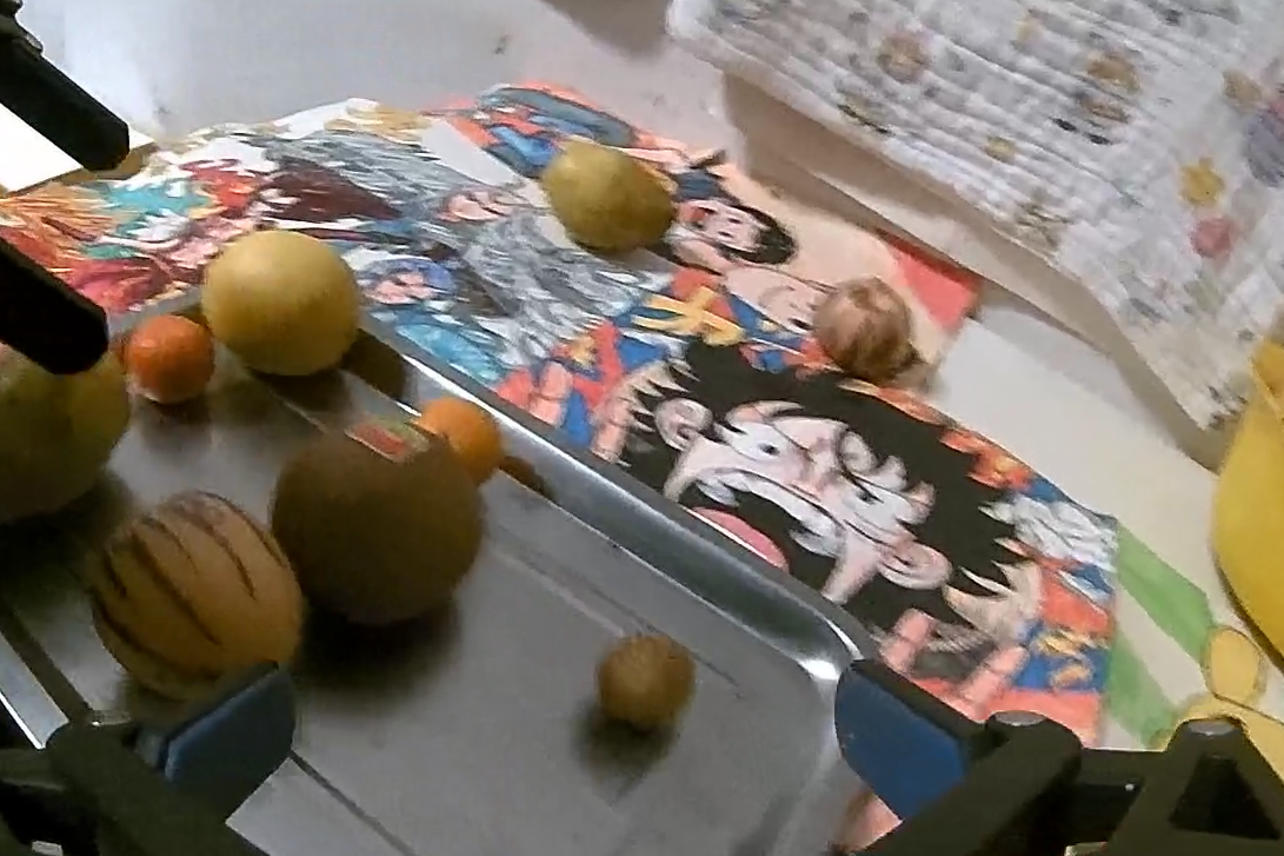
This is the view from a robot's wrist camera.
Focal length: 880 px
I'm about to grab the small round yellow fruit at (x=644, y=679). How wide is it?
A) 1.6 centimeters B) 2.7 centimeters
B
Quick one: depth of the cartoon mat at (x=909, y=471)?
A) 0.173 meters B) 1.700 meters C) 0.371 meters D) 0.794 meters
C
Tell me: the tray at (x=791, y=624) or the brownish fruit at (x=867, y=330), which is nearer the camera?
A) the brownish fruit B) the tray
B
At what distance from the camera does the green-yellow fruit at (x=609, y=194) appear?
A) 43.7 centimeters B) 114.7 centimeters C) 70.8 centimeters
A
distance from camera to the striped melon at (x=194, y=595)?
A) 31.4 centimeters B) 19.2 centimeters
B
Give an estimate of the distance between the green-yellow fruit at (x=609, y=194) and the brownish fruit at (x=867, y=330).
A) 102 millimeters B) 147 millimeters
B
